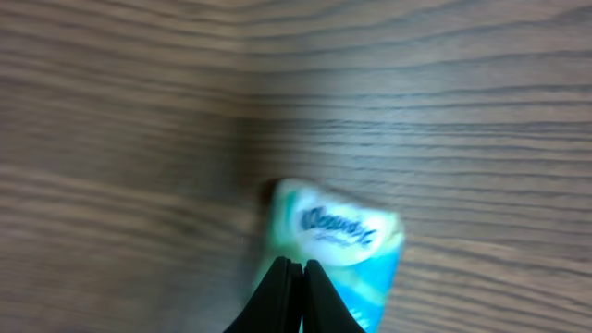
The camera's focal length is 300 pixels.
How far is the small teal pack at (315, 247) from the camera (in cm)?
11.6
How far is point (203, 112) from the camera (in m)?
0.141
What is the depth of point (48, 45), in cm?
13.9
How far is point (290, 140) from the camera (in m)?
0.141
